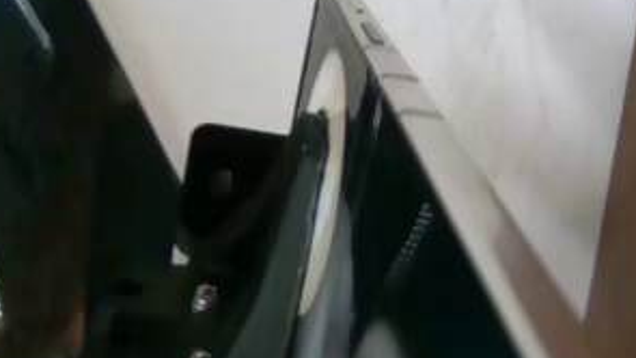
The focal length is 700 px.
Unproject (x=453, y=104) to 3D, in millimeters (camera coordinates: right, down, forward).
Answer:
(110, -60, 557)

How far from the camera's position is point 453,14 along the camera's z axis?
49.2 cm

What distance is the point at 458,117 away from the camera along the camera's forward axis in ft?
1.86

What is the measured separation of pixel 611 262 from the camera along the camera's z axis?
710mm

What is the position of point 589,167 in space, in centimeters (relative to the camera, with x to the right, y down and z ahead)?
(25.2, -1.1, 63.7)

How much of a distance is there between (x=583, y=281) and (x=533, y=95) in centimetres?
31.7

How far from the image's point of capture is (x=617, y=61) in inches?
21.41

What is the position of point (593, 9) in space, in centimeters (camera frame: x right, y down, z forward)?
(20.5, -12.5, 50.4)

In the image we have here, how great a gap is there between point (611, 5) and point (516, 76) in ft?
0.28

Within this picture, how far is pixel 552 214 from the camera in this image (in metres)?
0.68

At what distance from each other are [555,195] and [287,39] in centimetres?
32.2

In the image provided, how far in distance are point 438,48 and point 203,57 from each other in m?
0.17

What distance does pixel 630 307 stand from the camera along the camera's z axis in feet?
2.25

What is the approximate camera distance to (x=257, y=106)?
0.54m

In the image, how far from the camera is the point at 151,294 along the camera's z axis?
0.20 meters

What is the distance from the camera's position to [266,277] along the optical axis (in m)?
0.14

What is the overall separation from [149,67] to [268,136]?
0.28 metres

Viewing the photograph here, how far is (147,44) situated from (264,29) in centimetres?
8.1
